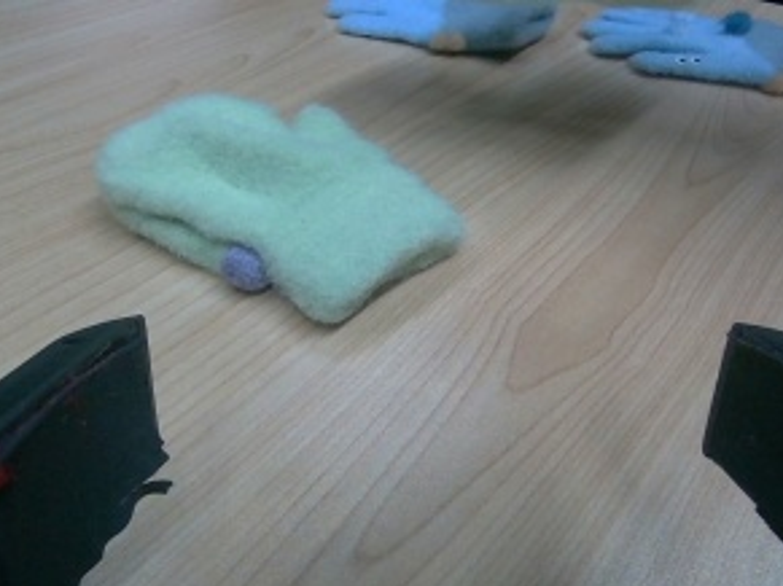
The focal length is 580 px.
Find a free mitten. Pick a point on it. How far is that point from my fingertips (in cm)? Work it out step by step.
Where the fingertips would meet: pixel (429, 356), depth ≈ 11.2 cm
Free mitten: pixel (278, 213), depth ≈ 17.3 cm
Ahead = object depth − fingertip depth = 17.3 − 11.2 = 6.1 cm
Right of the fingertips ≈ -3.9 cm
Down from the fingertips ≈ -3.9 cm
Total distance = √(ahead² + right² + down²) = √(6.1² + (-3.9)² + (-3.9)²) = 8.2 cm
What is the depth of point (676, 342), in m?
0.17
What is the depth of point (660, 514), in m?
0.13
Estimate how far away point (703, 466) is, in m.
0.14
